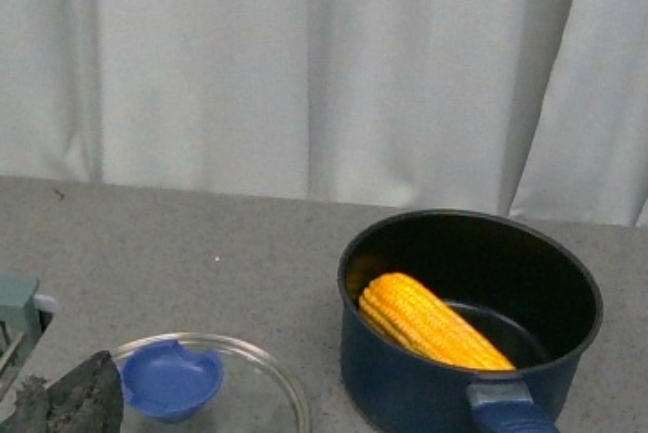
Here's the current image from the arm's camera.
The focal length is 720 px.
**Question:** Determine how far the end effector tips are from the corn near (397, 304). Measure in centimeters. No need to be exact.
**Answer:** The gap is 39 cm.

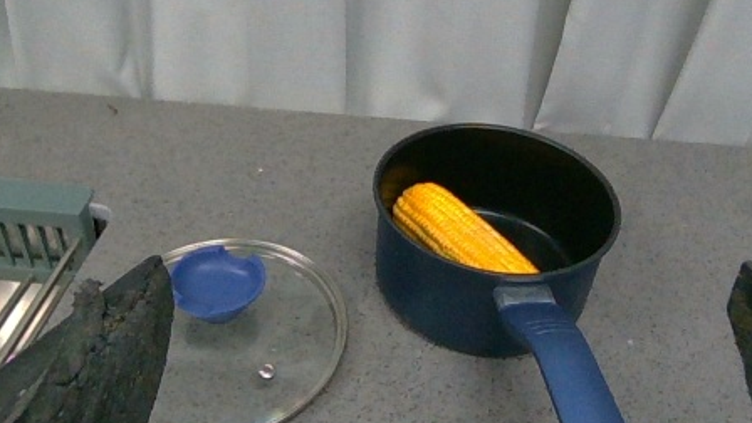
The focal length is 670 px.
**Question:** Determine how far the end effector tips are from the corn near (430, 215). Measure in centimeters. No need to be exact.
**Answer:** The gap is 39 cm.

